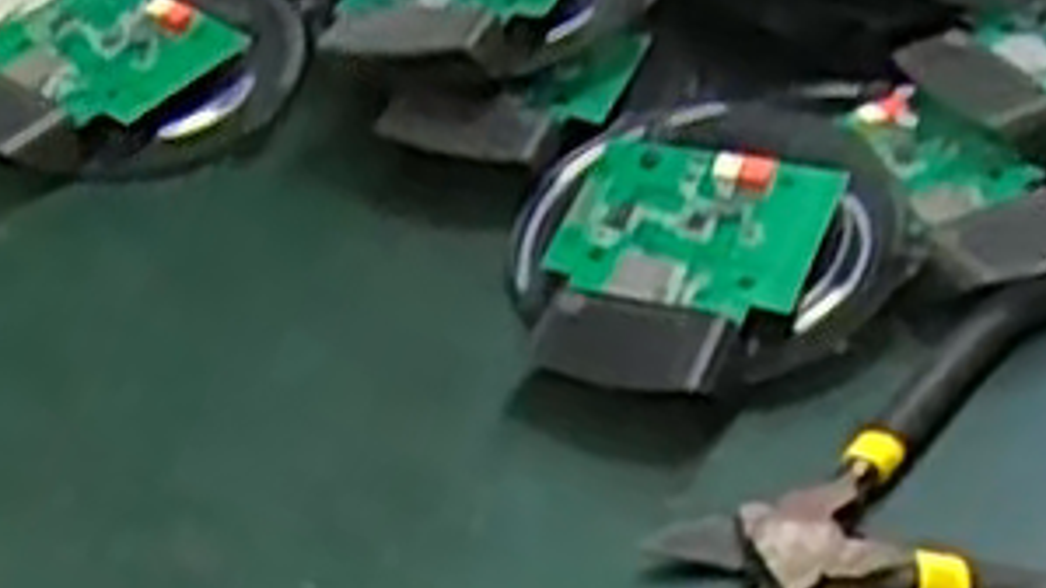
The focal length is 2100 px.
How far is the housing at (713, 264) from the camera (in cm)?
49.1
